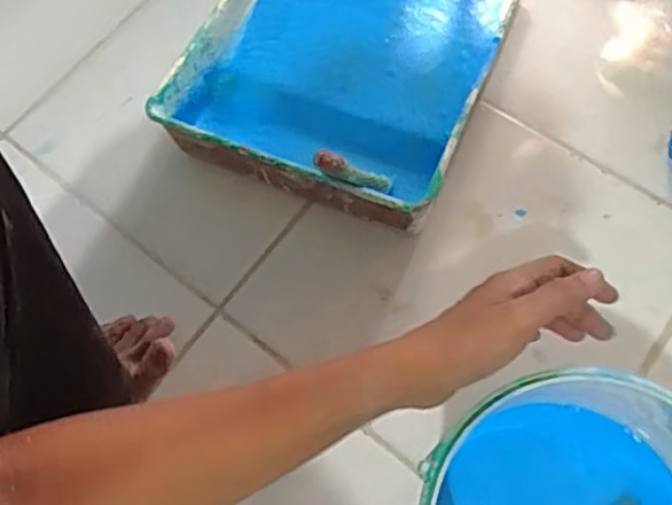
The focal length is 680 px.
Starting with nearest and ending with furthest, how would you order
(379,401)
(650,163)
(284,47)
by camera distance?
(379,401)
(650,163)
(284,47)

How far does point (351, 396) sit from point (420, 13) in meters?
0.464

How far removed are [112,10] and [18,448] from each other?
0.619m

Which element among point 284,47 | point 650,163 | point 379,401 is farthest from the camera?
point 284,47

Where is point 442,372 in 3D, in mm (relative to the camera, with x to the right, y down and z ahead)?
(56, 63, 365)

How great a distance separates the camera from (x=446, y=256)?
61.8 centimetres

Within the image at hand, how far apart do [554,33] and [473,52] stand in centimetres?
10.5

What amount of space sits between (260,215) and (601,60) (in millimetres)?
383

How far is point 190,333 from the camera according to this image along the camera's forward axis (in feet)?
2.034

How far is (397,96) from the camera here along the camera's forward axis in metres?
0.663

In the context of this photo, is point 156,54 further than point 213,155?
Yes

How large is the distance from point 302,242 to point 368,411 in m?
0.289

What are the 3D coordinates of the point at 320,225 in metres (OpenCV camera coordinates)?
(-0.015, -0.026, 0.640)

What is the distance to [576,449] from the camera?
1.514 ft

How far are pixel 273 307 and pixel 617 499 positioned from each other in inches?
12.40

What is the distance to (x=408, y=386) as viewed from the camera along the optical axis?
0.367 meters

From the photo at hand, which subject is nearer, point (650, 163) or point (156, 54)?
point (650, 163)

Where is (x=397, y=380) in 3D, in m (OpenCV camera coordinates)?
(0.033, 0.067, 0.366)

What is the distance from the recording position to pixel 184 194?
67.0cm

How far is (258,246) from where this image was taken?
640 millimetres

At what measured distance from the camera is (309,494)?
21.98 inches

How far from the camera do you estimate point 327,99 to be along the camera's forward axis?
0.676 meters

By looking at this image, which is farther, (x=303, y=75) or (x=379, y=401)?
(x=303, y=75)
